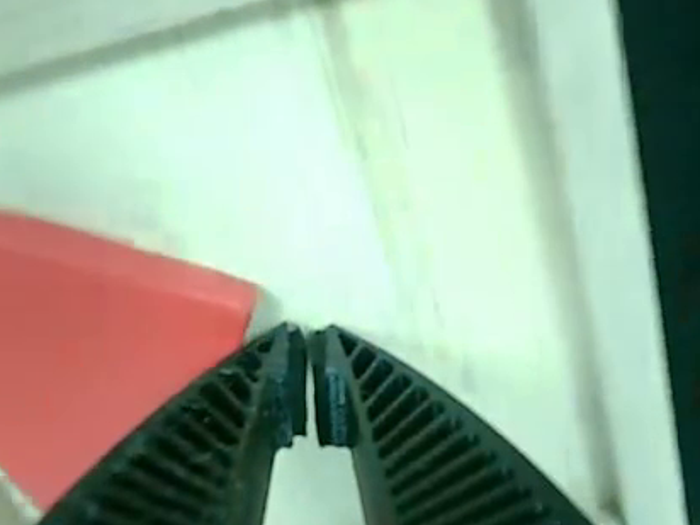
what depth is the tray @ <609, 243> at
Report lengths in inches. 4.5 in
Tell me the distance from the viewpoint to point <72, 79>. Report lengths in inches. 4.1 in
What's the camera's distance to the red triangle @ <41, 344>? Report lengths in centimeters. 11.8 cm
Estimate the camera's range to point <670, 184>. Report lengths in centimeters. 11.4 cm
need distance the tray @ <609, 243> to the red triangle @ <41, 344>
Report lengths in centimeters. 8.6 cm
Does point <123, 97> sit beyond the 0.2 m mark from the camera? no
